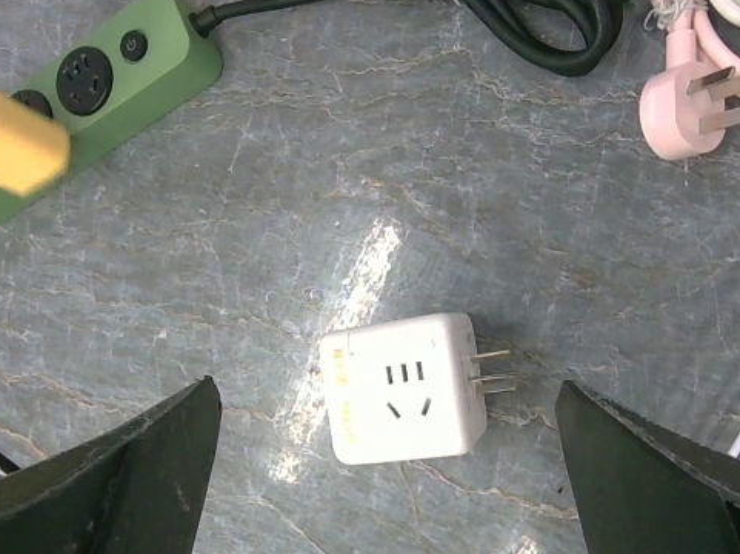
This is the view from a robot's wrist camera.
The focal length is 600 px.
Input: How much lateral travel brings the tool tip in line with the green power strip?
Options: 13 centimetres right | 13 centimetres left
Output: 13 centimetres left
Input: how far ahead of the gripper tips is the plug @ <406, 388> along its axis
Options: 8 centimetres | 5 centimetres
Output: 5 centimetres
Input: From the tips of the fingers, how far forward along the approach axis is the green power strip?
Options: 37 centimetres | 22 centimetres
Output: 22 centimetres
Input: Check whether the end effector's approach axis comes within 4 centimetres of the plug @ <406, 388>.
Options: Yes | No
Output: No
